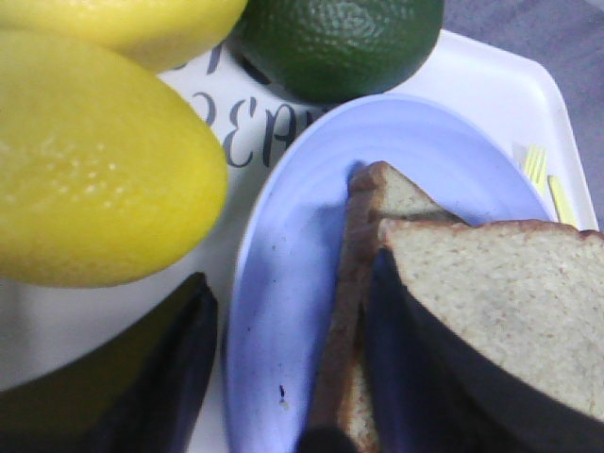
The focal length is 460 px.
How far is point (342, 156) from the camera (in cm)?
20.7
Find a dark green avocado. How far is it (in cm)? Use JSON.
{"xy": [339, 41], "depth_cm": 16.3}
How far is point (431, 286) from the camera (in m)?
0.16
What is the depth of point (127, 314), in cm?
14.3
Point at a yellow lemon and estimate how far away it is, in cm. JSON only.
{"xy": [95, 170], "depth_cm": 8.4}
